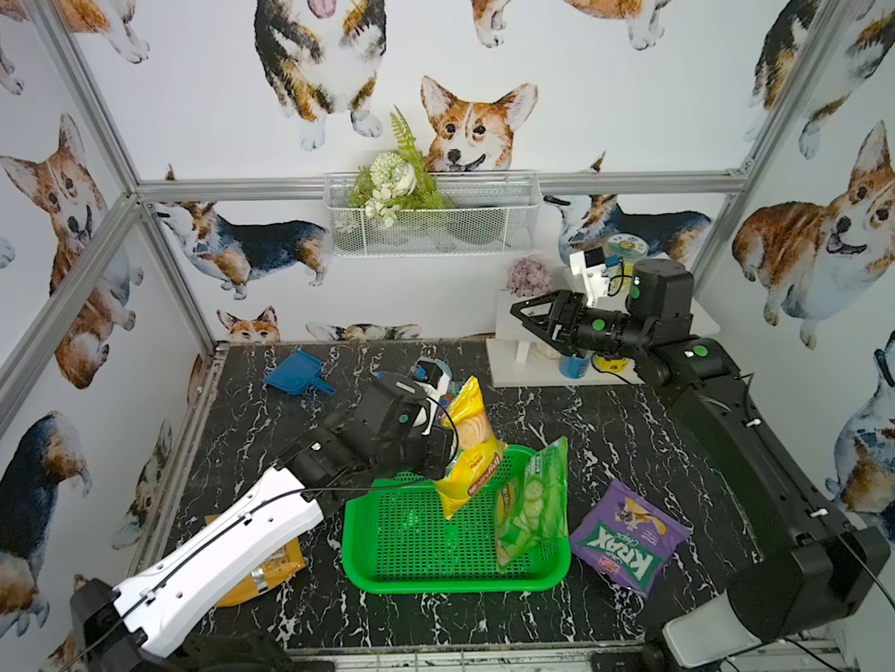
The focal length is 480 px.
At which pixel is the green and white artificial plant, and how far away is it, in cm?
(397, 180), 79.2 cm
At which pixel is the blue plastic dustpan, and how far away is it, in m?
(301, 372), 1.197 m
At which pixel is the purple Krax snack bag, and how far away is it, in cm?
(629, 539), 87.2 cm
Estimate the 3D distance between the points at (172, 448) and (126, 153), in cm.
61.1
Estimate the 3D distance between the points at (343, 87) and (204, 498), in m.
0.809
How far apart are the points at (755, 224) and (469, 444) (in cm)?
76.4
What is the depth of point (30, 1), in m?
0.702
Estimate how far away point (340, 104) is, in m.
0.852
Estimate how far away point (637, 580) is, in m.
0.820
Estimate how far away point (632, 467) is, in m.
1.002
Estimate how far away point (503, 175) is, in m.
0.948
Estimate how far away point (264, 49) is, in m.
0.783
